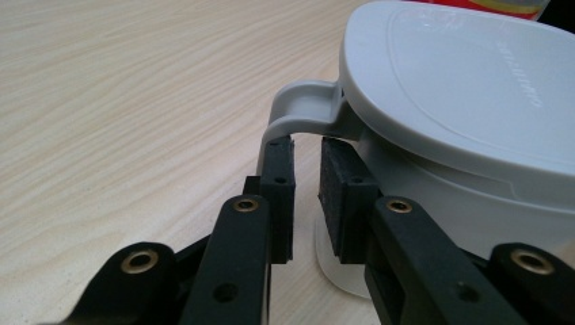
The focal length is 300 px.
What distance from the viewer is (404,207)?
7.7cm

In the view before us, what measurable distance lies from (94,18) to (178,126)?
0.588ft

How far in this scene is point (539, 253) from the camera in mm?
60

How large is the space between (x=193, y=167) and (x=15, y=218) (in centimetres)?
9.7

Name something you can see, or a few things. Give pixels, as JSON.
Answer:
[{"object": "handle", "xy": [299, 111]}]

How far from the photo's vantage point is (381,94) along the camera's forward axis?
0.083 meters

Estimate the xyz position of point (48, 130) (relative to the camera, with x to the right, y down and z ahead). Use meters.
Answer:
(-0.162, -0.022, 0.198)

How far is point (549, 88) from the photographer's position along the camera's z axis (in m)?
0.092

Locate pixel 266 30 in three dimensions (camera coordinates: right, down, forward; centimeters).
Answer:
(-2.2, -13.7, 30.3)

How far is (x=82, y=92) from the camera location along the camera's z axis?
8.77 inches

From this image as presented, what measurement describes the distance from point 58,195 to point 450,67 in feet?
0.678

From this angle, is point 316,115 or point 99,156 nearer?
point 316,115

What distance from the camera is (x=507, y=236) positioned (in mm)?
93

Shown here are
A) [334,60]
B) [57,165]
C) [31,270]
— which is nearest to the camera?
[31,270]

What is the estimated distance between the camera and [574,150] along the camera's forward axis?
0.076 m

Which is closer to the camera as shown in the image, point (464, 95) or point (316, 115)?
point (464, 95)

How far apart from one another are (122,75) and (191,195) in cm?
13.5

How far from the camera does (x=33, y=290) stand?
13.9cm
